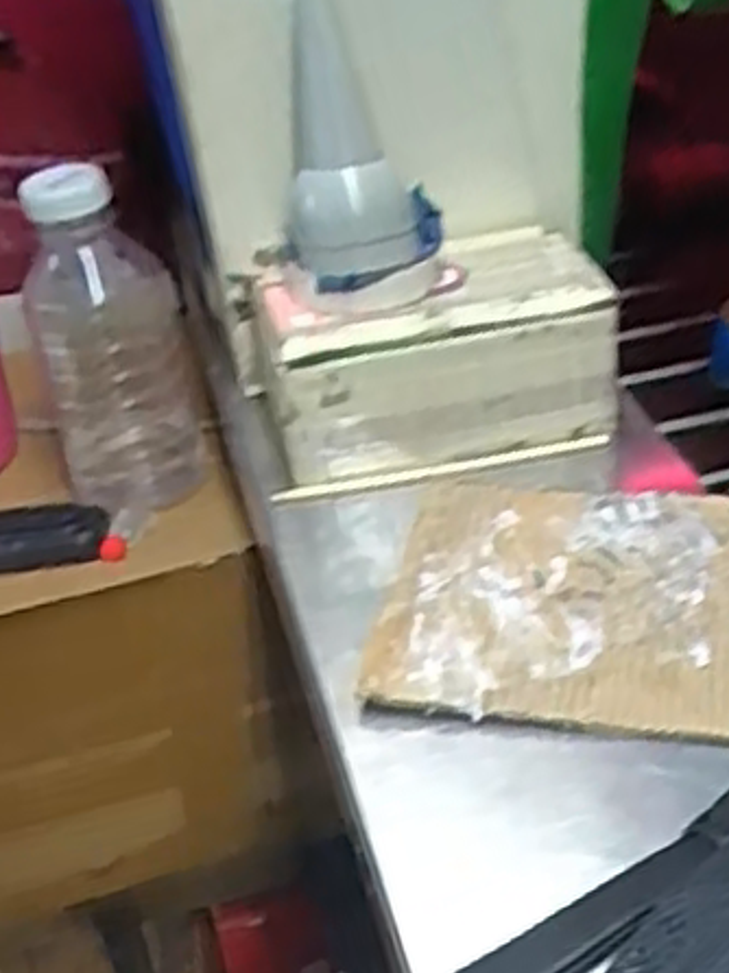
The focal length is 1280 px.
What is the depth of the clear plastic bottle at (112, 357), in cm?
82.6
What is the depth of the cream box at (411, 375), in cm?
75.1
